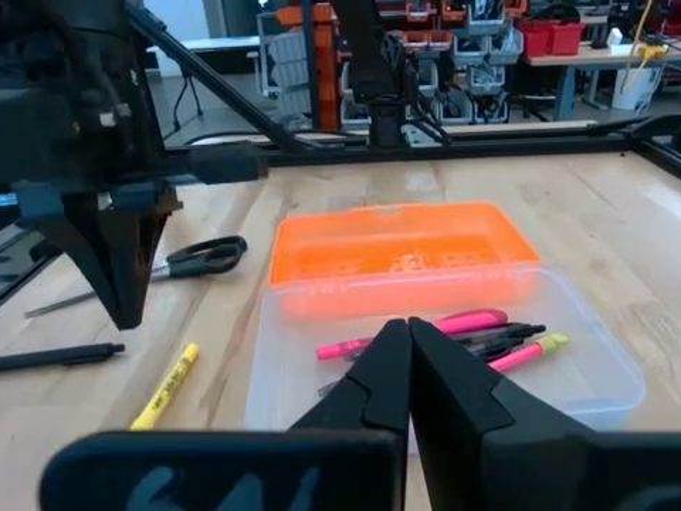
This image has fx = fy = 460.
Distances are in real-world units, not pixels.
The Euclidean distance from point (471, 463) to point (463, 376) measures 0.016 meters.
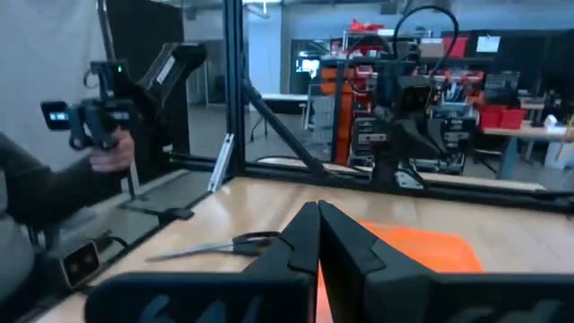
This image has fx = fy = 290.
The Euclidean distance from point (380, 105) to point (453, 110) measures 1.727 meters.
